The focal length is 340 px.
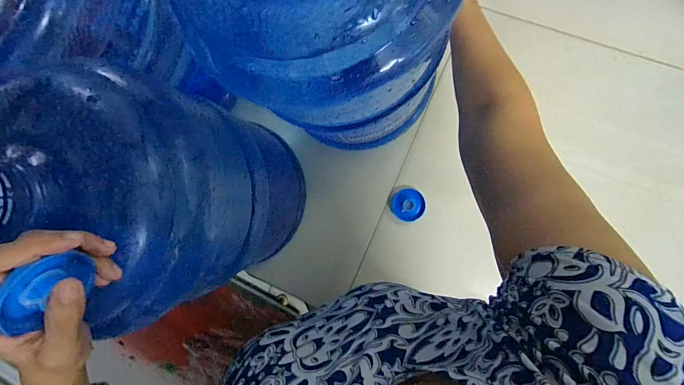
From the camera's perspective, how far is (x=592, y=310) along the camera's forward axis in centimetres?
18.4

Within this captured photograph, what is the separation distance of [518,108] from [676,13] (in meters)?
0.456

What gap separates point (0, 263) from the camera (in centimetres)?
18.9

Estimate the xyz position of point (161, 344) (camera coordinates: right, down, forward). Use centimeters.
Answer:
(-51.0, 42.7, 94.5)

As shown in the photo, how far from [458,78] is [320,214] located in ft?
1.096

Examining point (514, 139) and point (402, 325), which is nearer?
point (402, 325)

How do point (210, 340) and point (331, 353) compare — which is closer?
point (331, 353)

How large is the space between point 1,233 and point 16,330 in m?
0.069

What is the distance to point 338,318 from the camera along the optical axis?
0.322m

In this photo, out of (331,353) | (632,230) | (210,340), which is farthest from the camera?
(210,340)

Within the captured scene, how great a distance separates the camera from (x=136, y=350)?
0.884m

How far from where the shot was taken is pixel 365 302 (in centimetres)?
32.9

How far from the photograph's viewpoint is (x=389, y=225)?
24.25 inches

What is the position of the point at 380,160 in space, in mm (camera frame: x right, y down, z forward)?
(72, -59, 621)

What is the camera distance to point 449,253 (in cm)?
55.4

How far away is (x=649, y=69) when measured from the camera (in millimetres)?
557

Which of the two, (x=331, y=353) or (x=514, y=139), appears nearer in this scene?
(x=331, y=353)

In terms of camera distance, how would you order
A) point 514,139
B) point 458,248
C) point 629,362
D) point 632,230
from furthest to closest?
point 632,230
point 458,248
point 514,139
point 629,362

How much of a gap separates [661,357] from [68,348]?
0.327 m

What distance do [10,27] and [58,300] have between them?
10.75 inches

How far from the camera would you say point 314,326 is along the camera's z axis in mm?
320

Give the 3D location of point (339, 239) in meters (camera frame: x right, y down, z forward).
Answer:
(-0.005, 0.088, 0.629)

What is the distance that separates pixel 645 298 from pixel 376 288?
0.215 m
